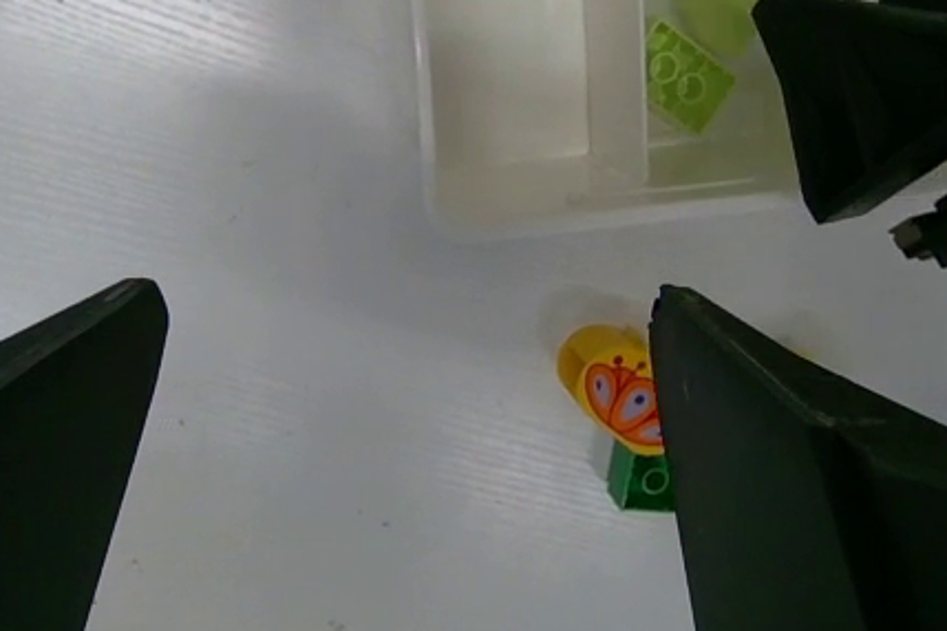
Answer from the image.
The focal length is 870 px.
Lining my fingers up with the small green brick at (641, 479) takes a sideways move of 0.108 metres to the right.
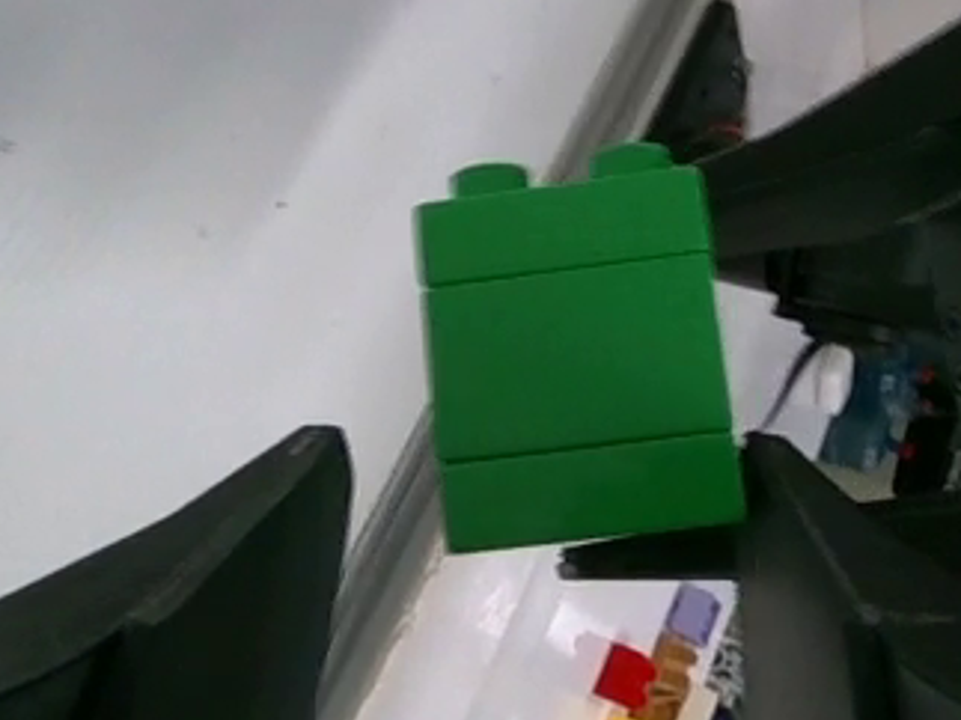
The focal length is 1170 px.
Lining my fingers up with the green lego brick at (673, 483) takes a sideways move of 0.018 metres to the right.
